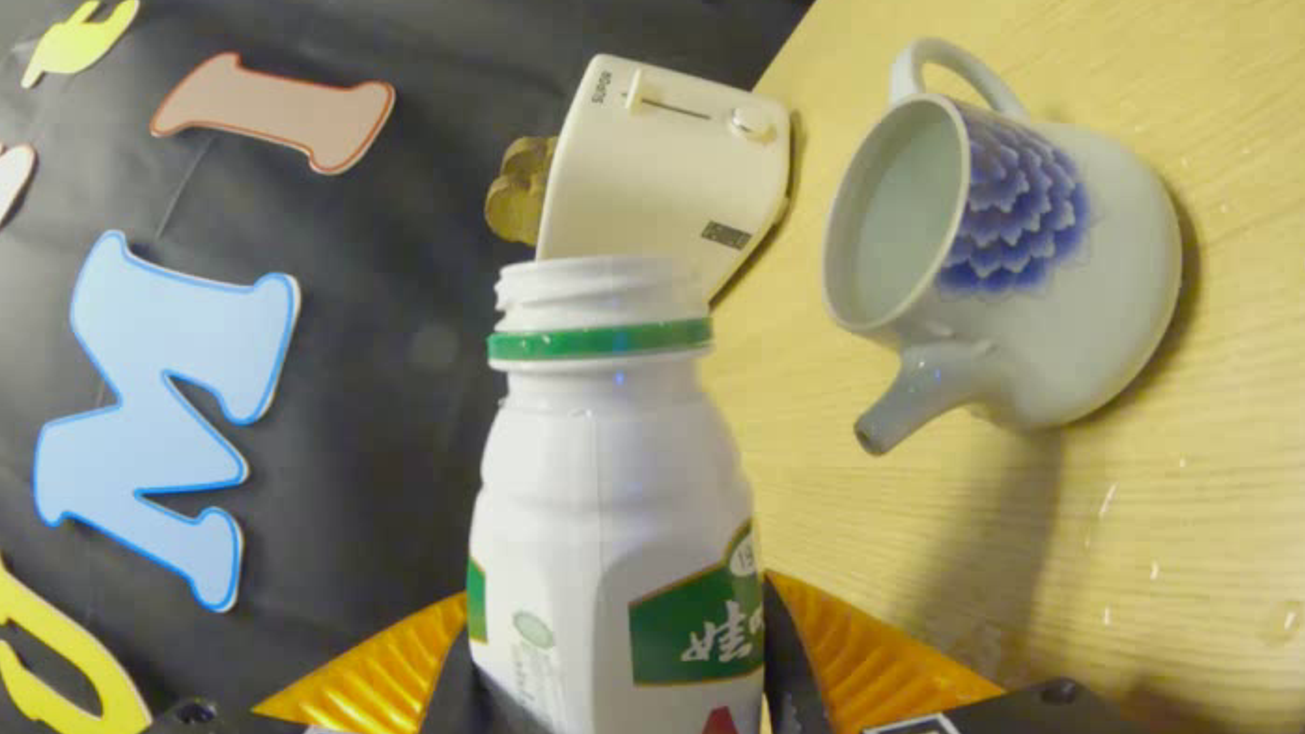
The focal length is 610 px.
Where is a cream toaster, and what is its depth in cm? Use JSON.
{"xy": [659, 169], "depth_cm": 38.2}
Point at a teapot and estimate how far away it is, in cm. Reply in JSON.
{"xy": [1005, 253], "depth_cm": 9.6}
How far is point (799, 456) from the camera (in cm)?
30.4
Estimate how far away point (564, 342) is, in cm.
8.8
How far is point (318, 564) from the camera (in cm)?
46.2
